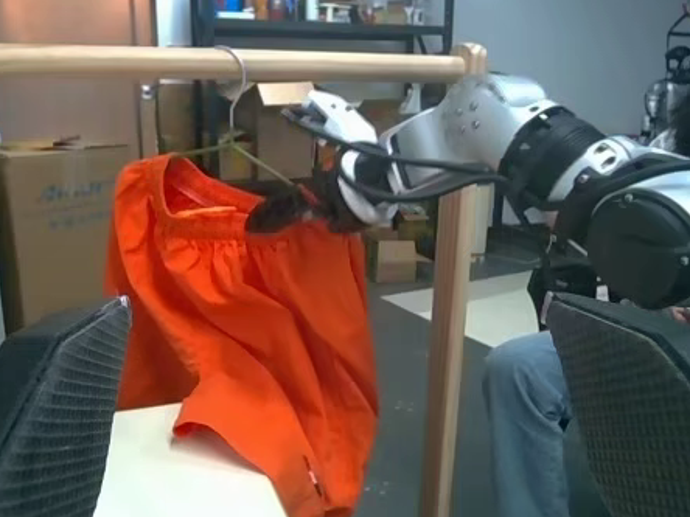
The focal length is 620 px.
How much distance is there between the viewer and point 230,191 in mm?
565

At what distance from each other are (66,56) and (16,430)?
46.2 cm

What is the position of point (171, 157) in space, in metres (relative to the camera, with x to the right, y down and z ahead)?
(-0.160, -0.093, 0.559)

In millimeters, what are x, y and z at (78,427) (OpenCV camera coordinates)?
(-34, 22, 77)

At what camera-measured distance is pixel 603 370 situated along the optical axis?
9.0 cm

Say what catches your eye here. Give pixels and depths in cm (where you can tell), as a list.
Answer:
- thin olive-green wire hanger (257, 165)
- pale wooden rail (25, 55): 44.4 cm

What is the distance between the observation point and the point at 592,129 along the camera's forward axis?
382 mm

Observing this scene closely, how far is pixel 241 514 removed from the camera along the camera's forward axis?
401 mm

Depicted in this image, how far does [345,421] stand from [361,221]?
203mm

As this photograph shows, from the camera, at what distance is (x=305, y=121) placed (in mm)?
480

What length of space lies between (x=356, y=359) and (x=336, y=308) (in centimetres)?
5.1

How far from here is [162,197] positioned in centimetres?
55.2

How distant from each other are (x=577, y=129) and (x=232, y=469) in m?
0.329

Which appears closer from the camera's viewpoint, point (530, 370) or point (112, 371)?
point (112, 371)

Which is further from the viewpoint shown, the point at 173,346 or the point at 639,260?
the point at 173,346

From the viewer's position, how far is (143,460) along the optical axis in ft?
1.493

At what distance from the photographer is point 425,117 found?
472 millimetres

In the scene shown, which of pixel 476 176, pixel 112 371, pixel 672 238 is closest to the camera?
pixel 112 371
